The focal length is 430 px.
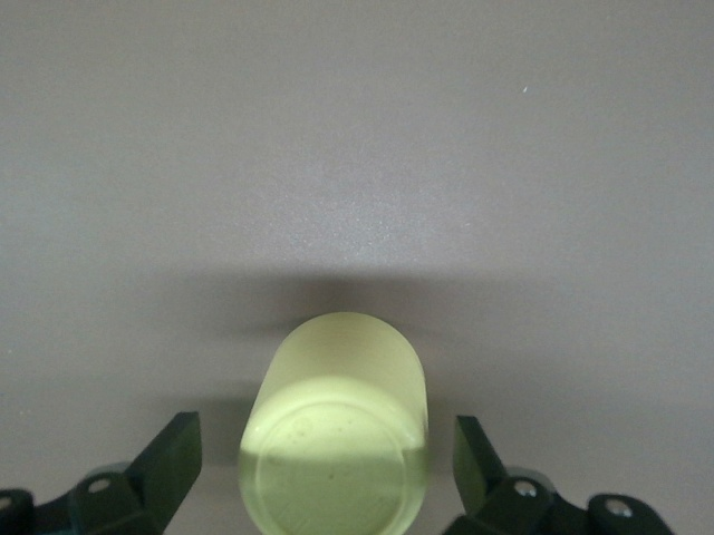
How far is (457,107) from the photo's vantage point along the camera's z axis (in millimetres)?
203

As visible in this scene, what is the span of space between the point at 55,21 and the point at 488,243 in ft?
0.76

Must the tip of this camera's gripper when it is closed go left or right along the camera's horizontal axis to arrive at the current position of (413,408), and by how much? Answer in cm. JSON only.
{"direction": "right", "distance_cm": 2.7}

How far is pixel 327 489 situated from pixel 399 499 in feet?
0.07

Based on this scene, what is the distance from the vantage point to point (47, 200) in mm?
207

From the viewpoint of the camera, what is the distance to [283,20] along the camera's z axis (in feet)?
0.67

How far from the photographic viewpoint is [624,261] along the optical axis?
20.3cm

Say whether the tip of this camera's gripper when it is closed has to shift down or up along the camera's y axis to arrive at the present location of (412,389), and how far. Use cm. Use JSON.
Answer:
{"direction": "up", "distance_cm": 1.9}

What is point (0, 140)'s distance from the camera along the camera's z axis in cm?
20.7

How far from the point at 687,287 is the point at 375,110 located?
0.17 meters

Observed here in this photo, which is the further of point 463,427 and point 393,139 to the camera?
point 393,139

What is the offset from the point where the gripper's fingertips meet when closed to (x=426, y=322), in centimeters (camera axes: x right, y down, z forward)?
(4.2, -3.4, 4.1)

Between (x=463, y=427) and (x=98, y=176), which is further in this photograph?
(x=98, y=176)

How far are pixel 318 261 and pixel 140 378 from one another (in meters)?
0.10

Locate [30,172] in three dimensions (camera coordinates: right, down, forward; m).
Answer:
(-0.159, -0.047, 0.207)

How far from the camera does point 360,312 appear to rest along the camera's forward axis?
205mm

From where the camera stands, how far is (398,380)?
141mm

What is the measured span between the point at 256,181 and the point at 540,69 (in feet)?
0.47

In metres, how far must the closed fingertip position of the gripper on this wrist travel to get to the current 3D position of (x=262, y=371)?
0.06

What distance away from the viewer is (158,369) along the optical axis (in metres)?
0.21

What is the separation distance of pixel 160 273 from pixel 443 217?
138mm

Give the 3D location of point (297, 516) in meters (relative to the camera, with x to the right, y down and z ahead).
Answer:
(-0.018, 0.071, 0.123)

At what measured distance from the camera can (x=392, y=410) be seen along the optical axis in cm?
12.3

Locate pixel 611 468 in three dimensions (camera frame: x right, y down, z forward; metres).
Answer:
(0.120, 0.095, 0.204)
